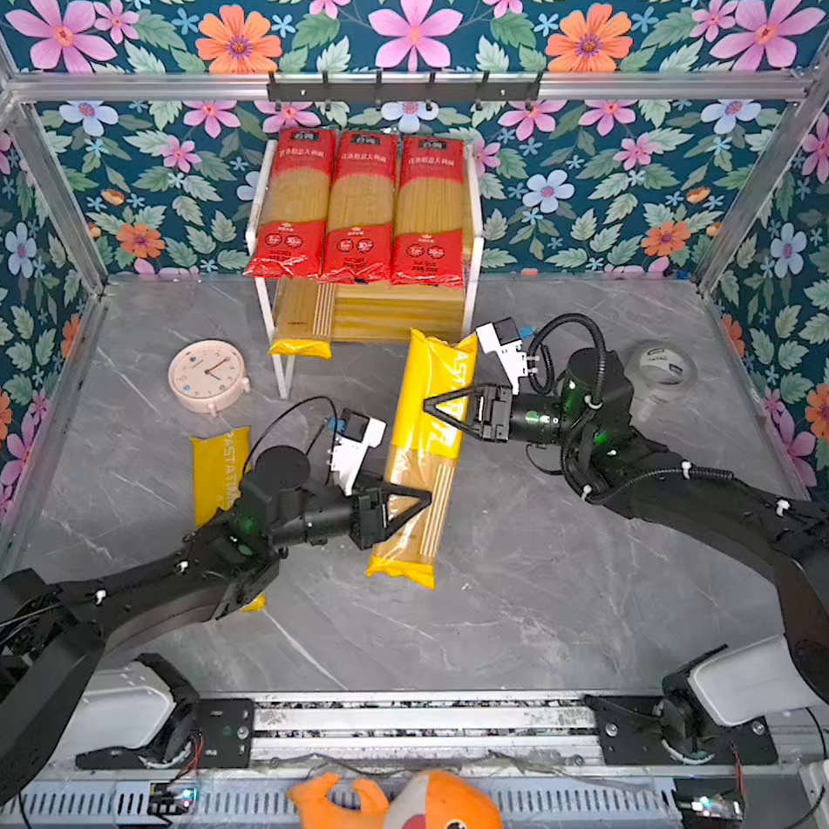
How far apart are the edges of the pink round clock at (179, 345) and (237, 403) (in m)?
0.15
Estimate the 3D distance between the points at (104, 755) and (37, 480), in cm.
43.0
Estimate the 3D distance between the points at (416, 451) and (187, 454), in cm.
41.8
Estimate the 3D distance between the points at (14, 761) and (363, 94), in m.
0.85
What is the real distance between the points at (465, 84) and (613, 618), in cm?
77.3
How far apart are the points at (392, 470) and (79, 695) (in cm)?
39.1
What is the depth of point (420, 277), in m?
0.74
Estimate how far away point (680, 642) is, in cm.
83.2
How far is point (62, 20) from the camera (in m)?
0.89
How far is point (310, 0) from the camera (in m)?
0.86
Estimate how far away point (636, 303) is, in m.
1.20
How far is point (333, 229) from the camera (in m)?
0.80
